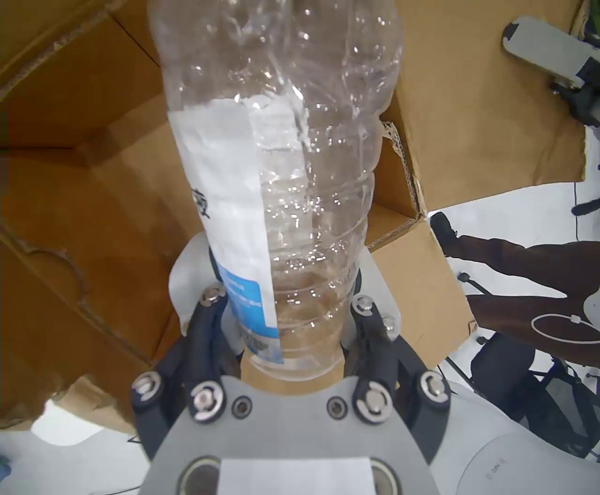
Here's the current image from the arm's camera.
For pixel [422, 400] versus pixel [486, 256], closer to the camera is pixel [422, 400].
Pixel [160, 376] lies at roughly 7 cm from the camera.
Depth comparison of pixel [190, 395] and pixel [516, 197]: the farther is pixel [516, 197].
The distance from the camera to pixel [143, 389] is 7 cm.
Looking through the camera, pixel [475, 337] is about 158 cm away.
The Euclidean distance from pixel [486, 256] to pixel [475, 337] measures 93 cm.
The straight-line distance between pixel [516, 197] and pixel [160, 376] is 211 cm.
